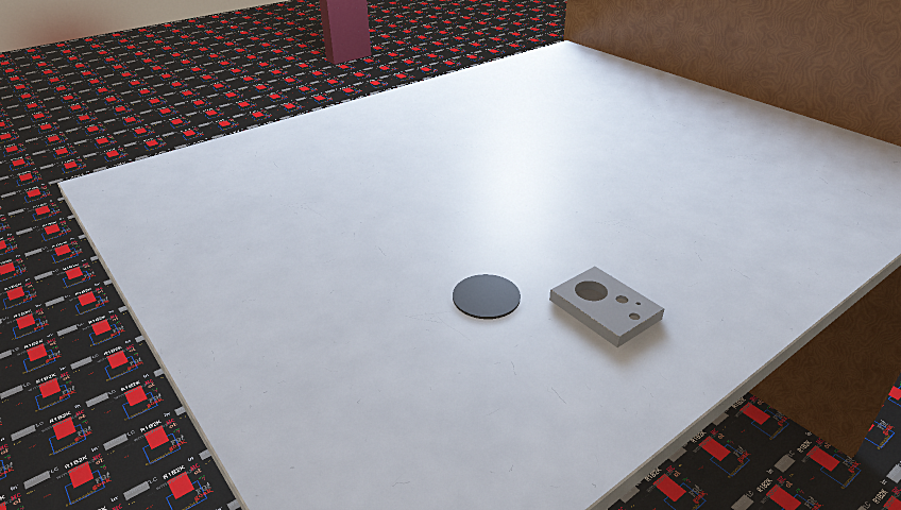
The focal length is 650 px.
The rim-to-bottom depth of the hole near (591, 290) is 1.4cm.
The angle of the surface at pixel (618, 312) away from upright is 90 deg.
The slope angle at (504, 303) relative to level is 0 deg.
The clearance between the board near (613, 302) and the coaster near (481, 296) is 3.8cm.
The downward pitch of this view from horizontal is 35 deg.
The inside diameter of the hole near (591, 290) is 4.2cm.
